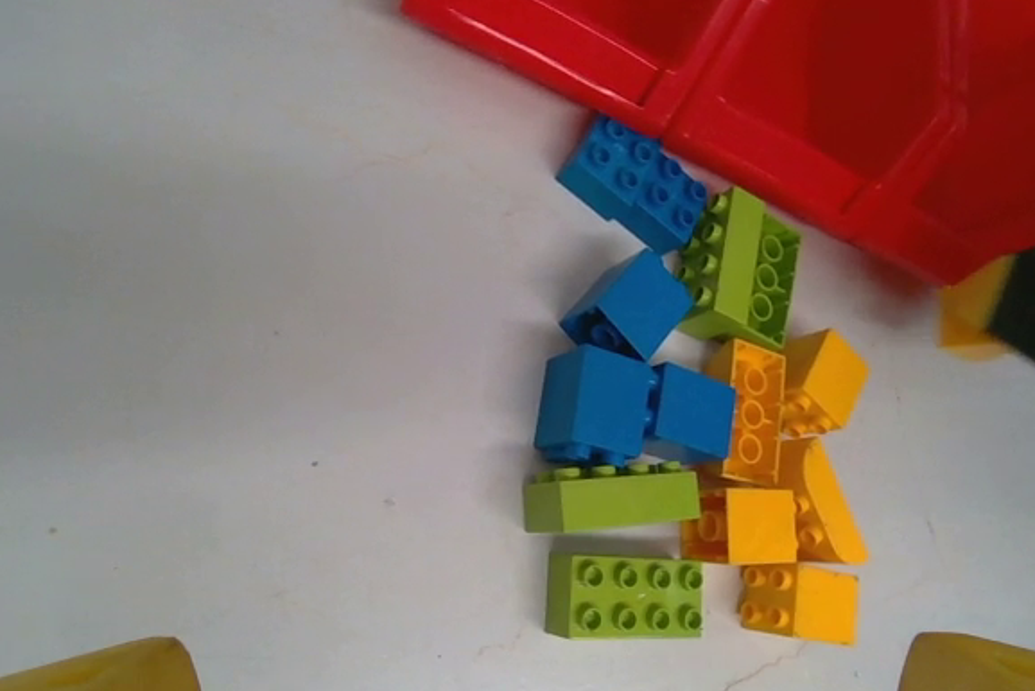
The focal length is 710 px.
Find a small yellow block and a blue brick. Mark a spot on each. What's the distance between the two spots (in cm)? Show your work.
Small yellow block: at (795, 600), depth ≈ 30.0 cm
Blue brick: at (596, 392), depth ≈ 26.8 cm
Offset across the image ≈ 12.5 cm
Depth offset = 30.0 - 26.8 = 3.2 cm
Distance = sqrt(offset across the image^2 + depth offset^2) = sqrt(12.5^2 + 3.2^2) = 12.9 cm
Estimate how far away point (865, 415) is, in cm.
38.3
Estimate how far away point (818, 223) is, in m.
0.354
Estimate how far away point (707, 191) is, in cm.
34.8
